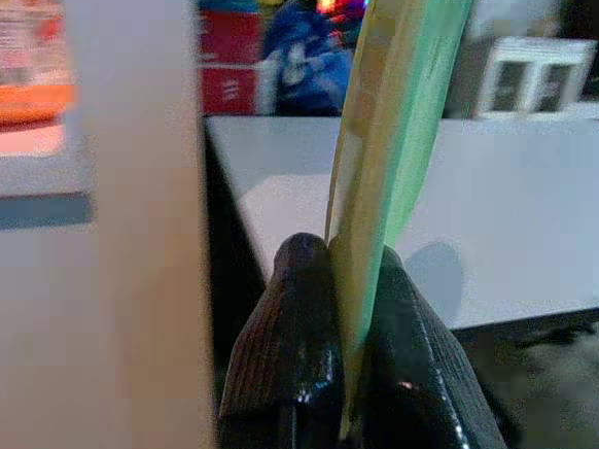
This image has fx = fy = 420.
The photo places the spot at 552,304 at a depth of 0.281 m.
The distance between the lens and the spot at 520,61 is 0.923 m.
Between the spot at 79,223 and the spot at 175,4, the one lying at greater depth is the spot at 79,223.
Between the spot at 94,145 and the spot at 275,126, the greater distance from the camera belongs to the spot at 275,126.
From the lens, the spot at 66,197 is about 0.324 m away.
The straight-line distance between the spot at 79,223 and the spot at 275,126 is 0.498 m.
